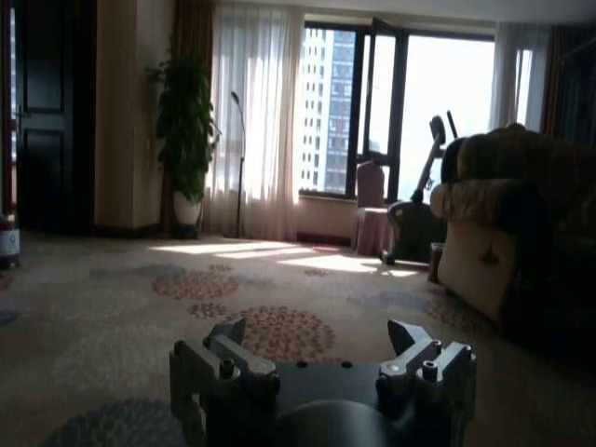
> Could you figure out which of the spot at pixel 514,275 and the spot at pixel 470,225 is farther away?
spot at pixel 470,225
> Tell me how far into the scene the spot at pixel 413,31 sits, measured from the camera. Report lengths in metres. Roughly is fine. Leave out the unit.
4.1
> distance camera the spot at pixel 517,20
Report lengths in metres. Roughly is fine. Leave out the unit.
3.7
> How far off is the spot at pixel 61,121 from whoever took this picture? Report lengths in metres. Roughly is fine. Leave out the unit.
3.1
> Which is at a greater distance from the camera, the spot at pixel 521,307 or the spot at pixel 541,96?
spot at pixel 541,96
